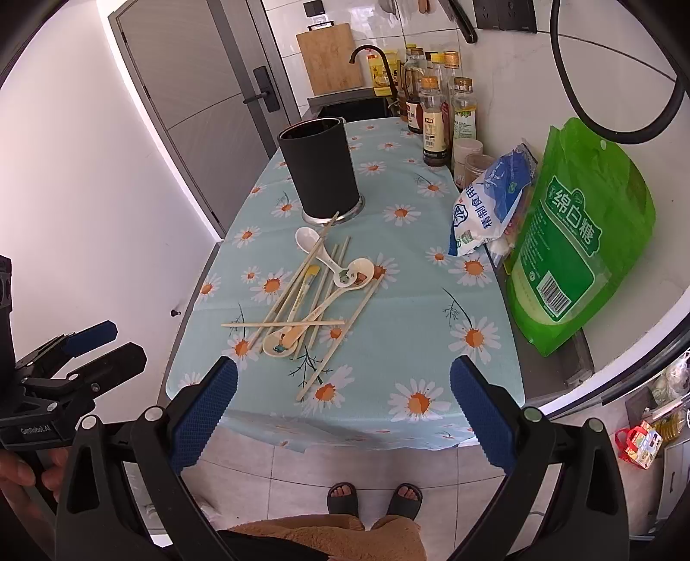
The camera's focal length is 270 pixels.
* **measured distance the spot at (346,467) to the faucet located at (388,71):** 67.1 inches.
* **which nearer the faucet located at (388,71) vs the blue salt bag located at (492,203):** The blue salt bag.
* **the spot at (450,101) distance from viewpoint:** 15.1 inches.
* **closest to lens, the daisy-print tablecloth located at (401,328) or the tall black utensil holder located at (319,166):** The daisy-print tablecloth.
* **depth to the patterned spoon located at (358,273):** 14.4 inches.
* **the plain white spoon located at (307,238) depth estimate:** 16.4 inches.
